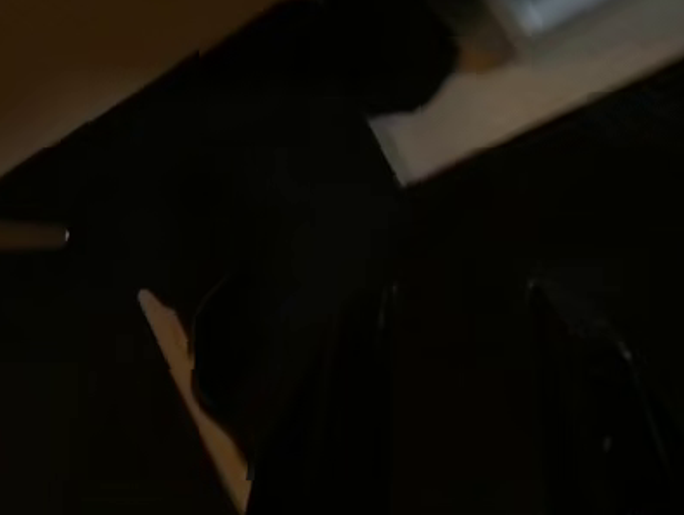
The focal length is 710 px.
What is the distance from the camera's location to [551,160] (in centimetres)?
47.0

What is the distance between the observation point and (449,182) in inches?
19.42

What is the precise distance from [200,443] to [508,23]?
0.398 m

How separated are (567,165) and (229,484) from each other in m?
0.361

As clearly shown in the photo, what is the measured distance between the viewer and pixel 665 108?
1.454ft

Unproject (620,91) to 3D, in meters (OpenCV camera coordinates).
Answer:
(0.187, -0.112, 0.450)

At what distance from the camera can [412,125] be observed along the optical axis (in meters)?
0.496

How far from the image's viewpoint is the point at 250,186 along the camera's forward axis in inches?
21.24

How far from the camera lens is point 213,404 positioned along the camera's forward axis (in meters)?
0.565

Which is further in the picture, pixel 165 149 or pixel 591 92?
pixel 165 149

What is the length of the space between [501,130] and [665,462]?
42.8cm

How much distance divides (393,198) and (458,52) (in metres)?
0.112

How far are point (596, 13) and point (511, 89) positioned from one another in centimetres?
7.4

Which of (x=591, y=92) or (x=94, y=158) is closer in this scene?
(x=591, y=92)

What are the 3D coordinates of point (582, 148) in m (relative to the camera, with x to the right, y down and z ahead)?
(0.164, -0.074, 0.462)

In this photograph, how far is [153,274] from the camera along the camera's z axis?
0.576 meters

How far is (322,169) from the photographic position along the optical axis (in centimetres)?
52.0

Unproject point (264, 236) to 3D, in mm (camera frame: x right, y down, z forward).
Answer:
(-57, -16, 541)

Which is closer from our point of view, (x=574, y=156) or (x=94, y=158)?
(x=574, y=156)

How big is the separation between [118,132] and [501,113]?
298 mm

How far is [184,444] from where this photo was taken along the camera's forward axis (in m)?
0.589
